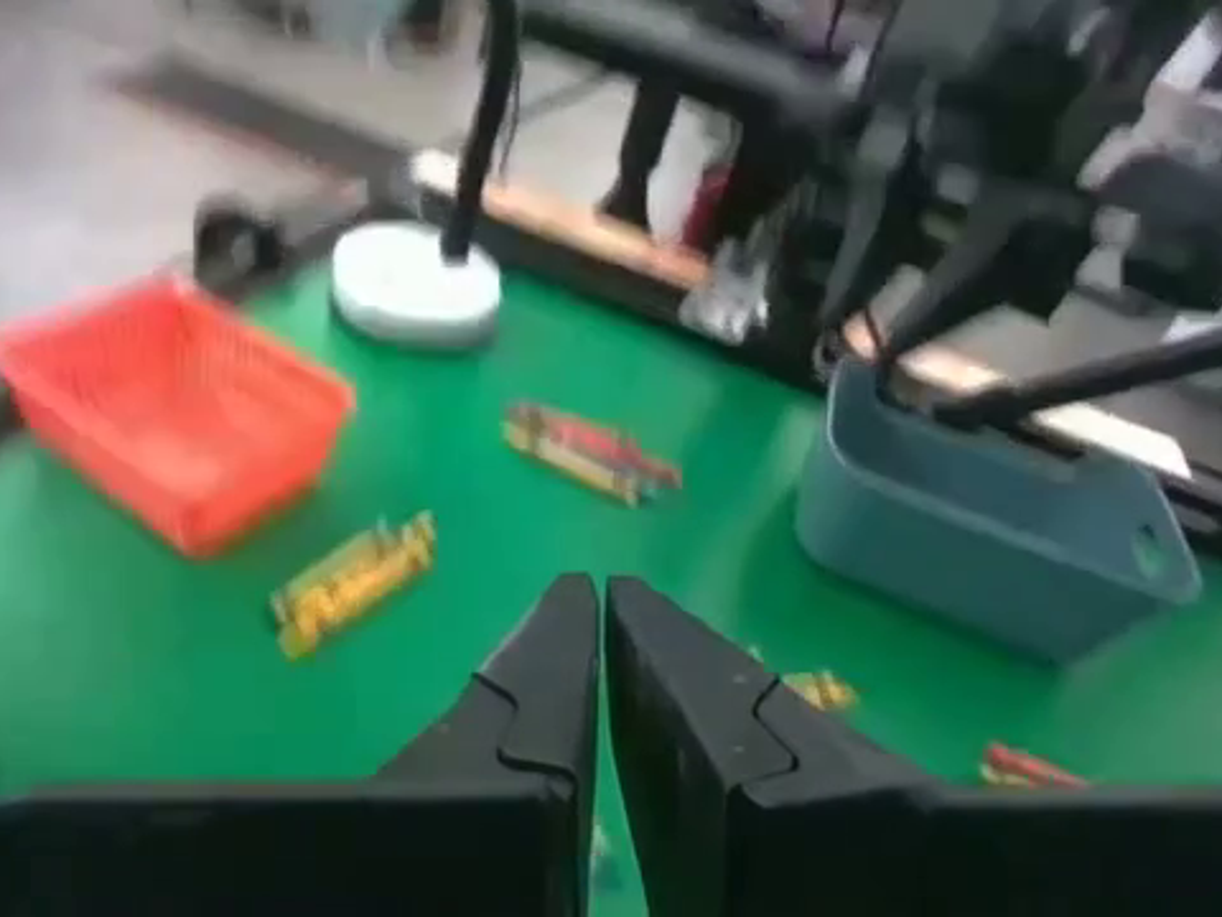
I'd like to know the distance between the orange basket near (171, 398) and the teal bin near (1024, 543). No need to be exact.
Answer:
~477 mm
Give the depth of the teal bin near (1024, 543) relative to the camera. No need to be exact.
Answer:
~425 mm
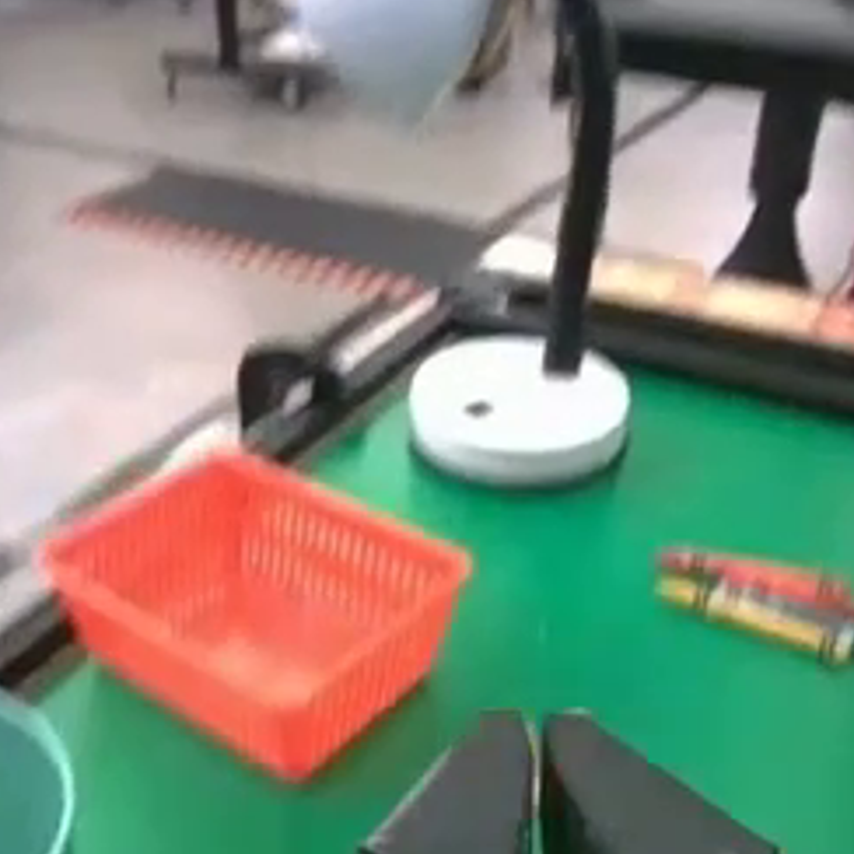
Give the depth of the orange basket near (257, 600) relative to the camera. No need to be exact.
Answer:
~535 mm
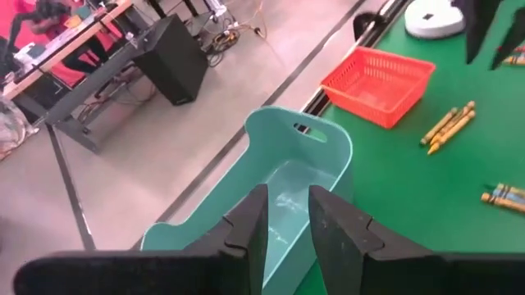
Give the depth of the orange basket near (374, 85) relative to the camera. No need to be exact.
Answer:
~495 mm
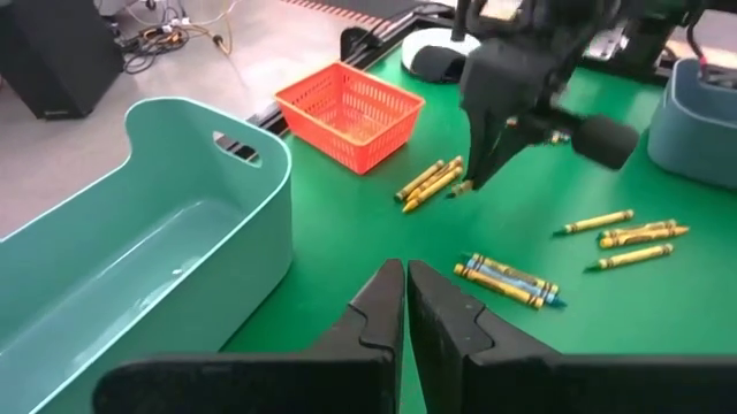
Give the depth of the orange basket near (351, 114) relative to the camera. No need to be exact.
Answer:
~506 mm
